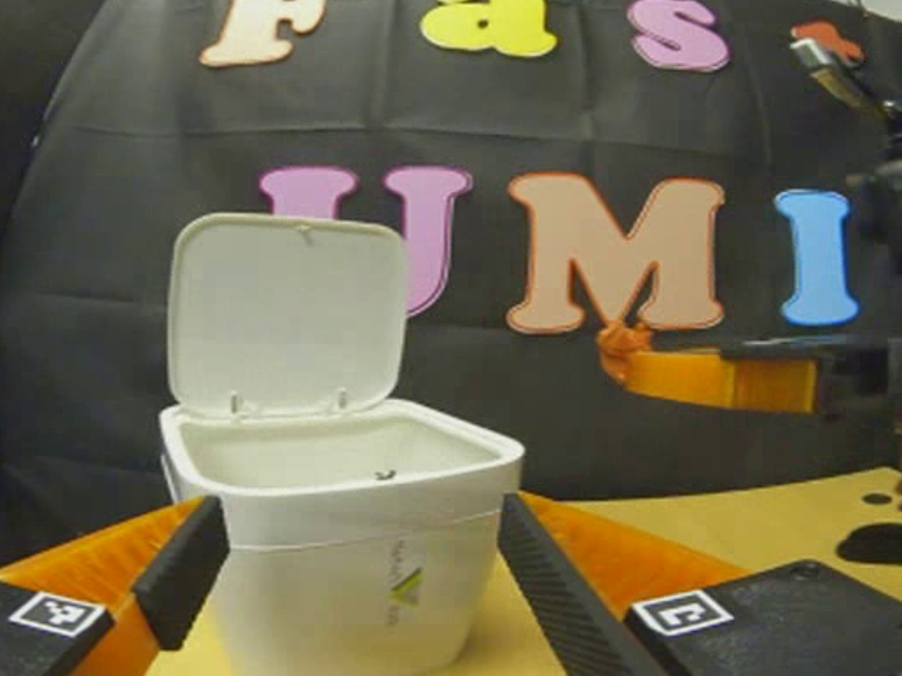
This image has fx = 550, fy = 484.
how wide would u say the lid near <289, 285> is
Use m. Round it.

Close to 0.20 m.

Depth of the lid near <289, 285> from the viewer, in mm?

I'd say 427 mm.

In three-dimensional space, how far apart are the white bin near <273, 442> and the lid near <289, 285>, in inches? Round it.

About 6 in.

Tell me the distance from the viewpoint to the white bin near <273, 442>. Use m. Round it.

Somewhere near 0.42 m.

